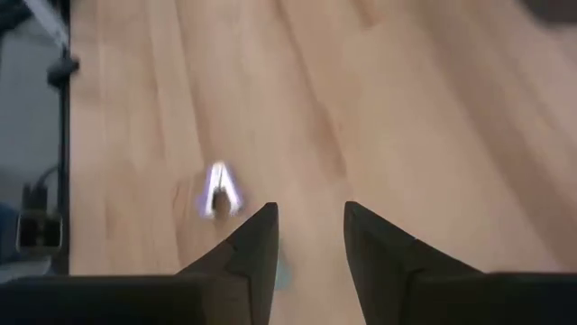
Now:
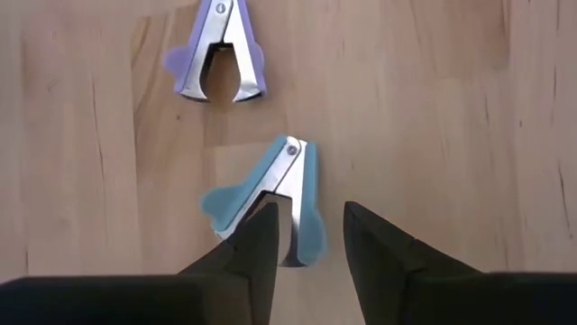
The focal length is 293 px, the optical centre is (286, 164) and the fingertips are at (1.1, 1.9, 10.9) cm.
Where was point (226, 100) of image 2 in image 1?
[225, 215]
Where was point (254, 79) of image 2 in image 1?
[238, 200]
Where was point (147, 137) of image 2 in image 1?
[184, 246]
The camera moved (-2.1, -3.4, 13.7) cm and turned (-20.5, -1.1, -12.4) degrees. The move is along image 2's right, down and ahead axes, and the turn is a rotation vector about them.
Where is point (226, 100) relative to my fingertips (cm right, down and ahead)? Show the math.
Same point in image 1: (225, 215)
Lens distortion: small
Without the rotation = (225, 215) rotated by (20.5, 1.1, 12.4) degrees = (232, 96)
Disparity in x = 232 - 226 = 6 px, too small to triangulate
Estimated depth ≈ 15.1 cm
Right of the camera = (x - centre x) × depth / focal length = (226 - 286) × 15.1 / 293 = -3.1 cm
Down from the camera = (y - centre y) × depth / focal length = (100 - 164) × 15.1 / 293 = -3.3 cm
From the fingertips = (right, down, depth) - fingertips = (-3.1, -3.3, 15.1) - (1.1, 1.9, 10.9) = (-4.2, -5.2, 4.2) cm
Between the fingers? no
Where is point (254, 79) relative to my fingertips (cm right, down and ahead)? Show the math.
Same point in image 1: (238, 200)
Lens distortion: small
Without the rotation = (238, 200) rotated by (20.5, 1.1, 12.4) degrees = (247, 84)
Disparity in x = 247 - 254 = -7 px, too small to triangulate
Estimated depth ≈ 13.3 cm
Right of the camera = (x - centre x) × depth / focal length = (254 - 286) × 13.3 / 293 = -1.5 cm
Down from the camera = (y - centre y) × depth / focal length = (79 - 164) × 13.3 / 293 = -3.9 cm
From the fingertips = (right, down, depth) - fingertips = (-1.5, -3.9, 13.3) - (1.1, 1.9, 10.9) = (-2.6, -5.8, 2.4) cm
Between the fingers? no
